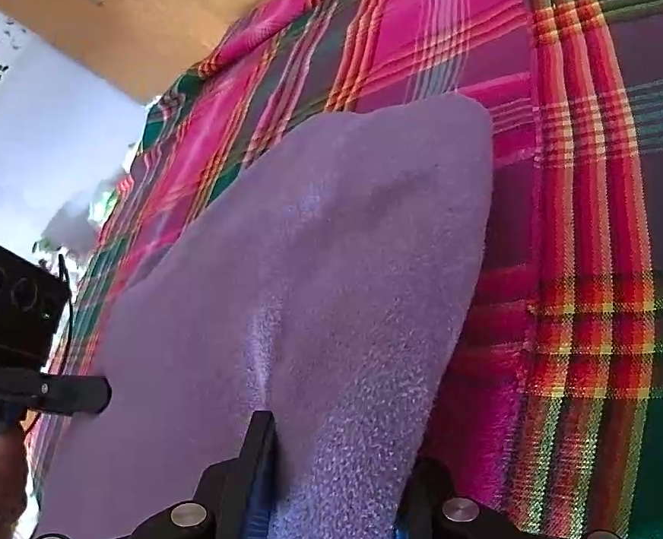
(1) How far is point 561,394 from me, looking through this camera in centimeters? Tell me briefly.
Solution: From the lens, point 561,394 is about 9.8 cm away.
(2) Taking depth into account, what's the distance between point 436,74 and point 561,394 in centimeters? Tell me briefly.
Solution: The actual distance between point 436,74 and point 561,394 is close to 15.6 cm.
(3) Hey, which is nearer the camera, point 531,291 or point 344,517? Tell me briefly.
Solution: In the comparison between point 531,291 and point 344,517, the closer to the camera is point 344,517.
(4) i need the depth for point 130,39
In centimeters, please. Tell me briefly.
Solution: Point 130,39 lies at roughly 127.9 cm from the camera.
(5) Estimate, in the real 3D scene, the distance from point 344,517 to point 130,39. In centimeters, please. Tell me briefly.
Solution: Straight-line distance, point 344,517 to point 130,39: 157.3 cm.
